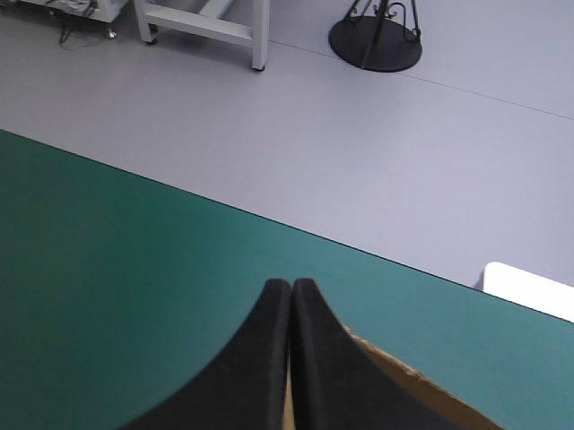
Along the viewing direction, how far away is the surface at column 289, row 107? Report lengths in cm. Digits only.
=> 162.4
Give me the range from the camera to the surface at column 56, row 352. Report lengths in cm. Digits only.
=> 48.8
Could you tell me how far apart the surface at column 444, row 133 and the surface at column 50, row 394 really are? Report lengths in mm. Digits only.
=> 1457
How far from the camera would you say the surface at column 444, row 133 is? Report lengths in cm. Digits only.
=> 159.6
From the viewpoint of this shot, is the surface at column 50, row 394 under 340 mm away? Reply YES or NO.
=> NO
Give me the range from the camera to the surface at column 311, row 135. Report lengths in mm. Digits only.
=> 1538
